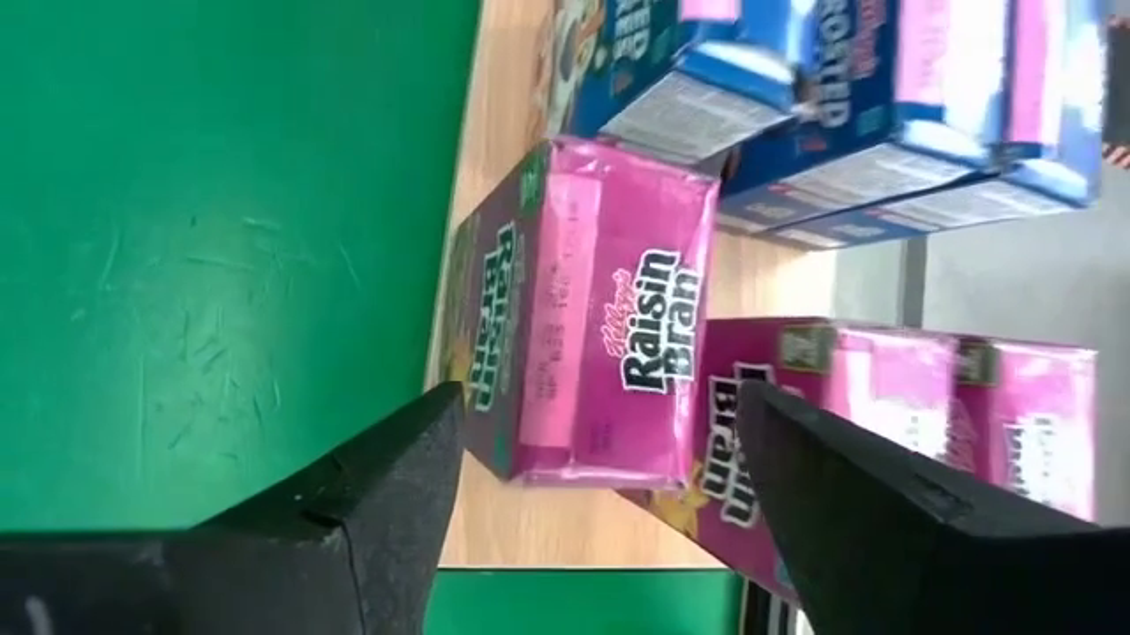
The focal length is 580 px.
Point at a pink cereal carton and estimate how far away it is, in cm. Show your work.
Location: (571, 350)
Endpoints: (558, 483), (591, 142)
Apparent size = √((591 − 558)² + (483 − 142)²) = 343 px
Physical size ≈ 7.1 cm
Depth = focal length × physical size / apparent size = 580 × 7.1 / 343 = 12.0 cm
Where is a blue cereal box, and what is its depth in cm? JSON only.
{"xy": [677, 73], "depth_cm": 13.1}
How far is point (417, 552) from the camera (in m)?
0.080
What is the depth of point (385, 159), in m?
0.262
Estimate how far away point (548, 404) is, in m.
0.116
